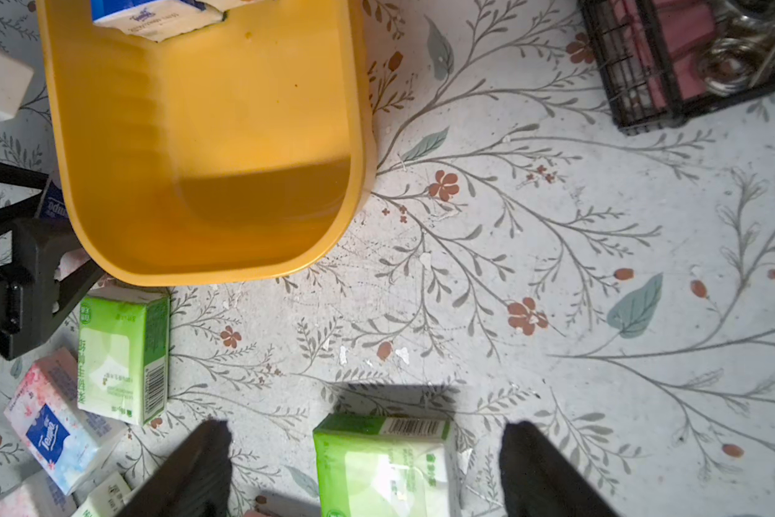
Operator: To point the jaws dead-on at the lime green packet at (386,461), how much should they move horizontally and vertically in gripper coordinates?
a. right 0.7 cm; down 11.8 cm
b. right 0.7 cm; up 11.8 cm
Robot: a. right 0.7 cm; down 11.8 cm
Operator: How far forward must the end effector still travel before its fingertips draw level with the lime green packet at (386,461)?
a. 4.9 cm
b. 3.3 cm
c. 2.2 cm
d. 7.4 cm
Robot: d. 7.4 cm
